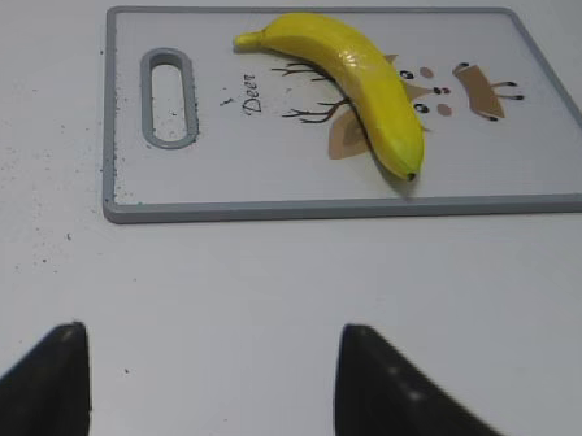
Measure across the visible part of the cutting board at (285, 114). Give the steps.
Physical size ≈ 35.2 cm
Endpoints: (105, 114), (580, 114)
Size in pixels = 580 − 105 = 475 px
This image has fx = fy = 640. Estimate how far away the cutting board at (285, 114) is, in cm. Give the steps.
Depth = focal length × physical size ÷ size in pixels = 640 × 35.2 ÷ 475 = 47.4 cm
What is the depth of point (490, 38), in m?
0.54
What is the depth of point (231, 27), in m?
0.54
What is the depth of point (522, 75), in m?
0.51
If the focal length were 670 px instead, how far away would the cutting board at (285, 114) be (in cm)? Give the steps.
Depth = focal length × physical size ÷ size in pixels = 670 × 35.2 ÷ 475 = 49.7 cm
